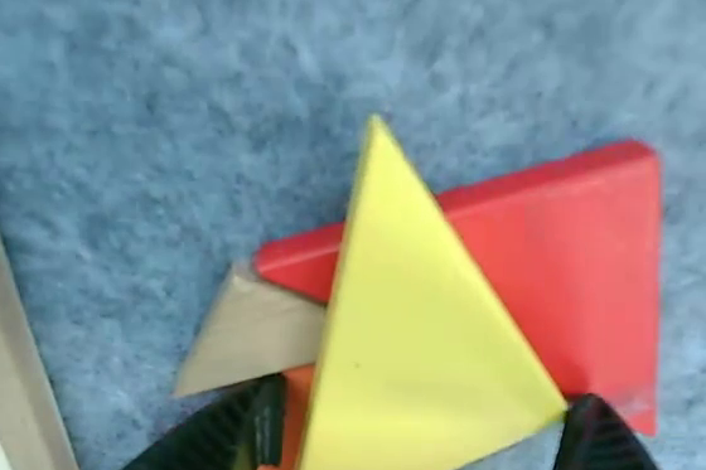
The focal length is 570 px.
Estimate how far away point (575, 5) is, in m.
0.083
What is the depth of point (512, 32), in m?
0.085
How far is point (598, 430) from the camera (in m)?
0.099
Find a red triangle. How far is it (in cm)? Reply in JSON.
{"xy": [561, 235], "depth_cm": 9.6}
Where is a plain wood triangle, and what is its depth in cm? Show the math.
Position in the image: (261, 329)
Edges: (203, 326), (288, 368)
Span in the image = sqrt((288 - 203)^2 + (368 - 326)^2) = 95 px
Physical span ≈ 1.8 cm
Distance from the camera = focal length * physical span / span in the image = 570 * 1.8 / 95 = 10.8 cm
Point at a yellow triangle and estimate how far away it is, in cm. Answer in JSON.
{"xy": [430, 382], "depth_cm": 10.1}
